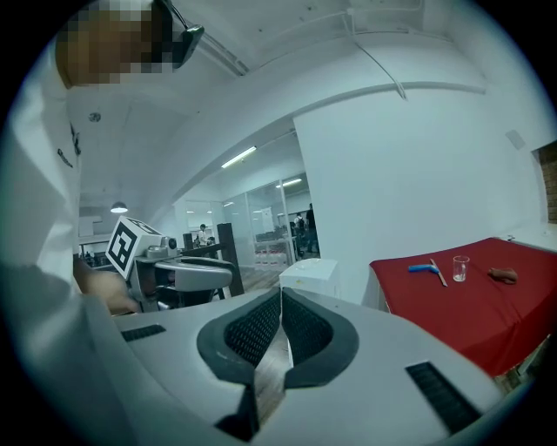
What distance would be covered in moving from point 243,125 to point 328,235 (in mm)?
1516

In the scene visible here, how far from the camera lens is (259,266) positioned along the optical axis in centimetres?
354.7

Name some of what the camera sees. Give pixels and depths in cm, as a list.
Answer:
- dispenser (309, 277): 64.2 cm

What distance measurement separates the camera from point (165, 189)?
248.6 centimetres

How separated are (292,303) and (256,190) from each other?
3885mm

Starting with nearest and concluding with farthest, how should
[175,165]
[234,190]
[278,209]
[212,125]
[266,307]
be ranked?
[266,307]
[212,125]
[175,165]
[278,209]
[234,190]

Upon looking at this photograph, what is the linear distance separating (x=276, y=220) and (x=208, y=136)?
2493 mm

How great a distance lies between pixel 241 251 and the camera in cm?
398.8

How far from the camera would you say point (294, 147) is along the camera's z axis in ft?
10.053

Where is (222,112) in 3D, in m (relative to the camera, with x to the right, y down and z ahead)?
(-0.853, -1.607, 1.455)

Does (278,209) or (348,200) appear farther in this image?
(278,209)

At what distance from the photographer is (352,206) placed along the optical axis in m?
0.906

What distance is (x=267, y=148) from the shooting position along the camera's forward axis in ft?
10.938

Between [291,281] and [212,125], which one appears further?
[212,125]

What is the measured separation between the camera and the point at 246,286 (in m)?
2.555

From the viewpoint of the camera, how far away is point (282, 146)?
10.443ft

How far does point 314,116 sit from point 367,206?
3.010 ft

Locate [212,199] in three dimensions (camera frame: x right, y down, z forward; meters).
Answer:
(-2.346, -0.880, 4.130)
